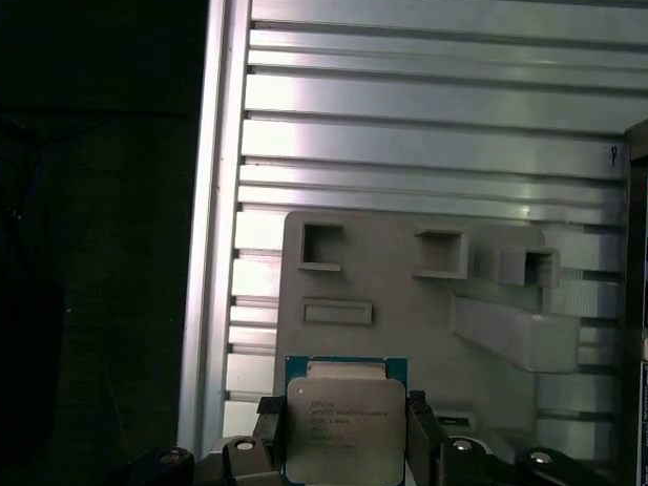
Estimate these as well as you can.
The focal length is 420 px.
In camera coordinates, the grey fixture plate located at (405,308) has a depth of 34 cm.
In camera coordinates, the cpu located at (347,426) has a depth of 15 cm.
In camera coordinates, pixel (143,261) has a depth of 118 cm.
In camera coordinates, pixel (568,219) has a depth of 36 cm.
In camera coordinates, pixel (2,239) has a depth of 117 cm.
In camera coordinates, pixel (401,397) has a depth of 15 cm.
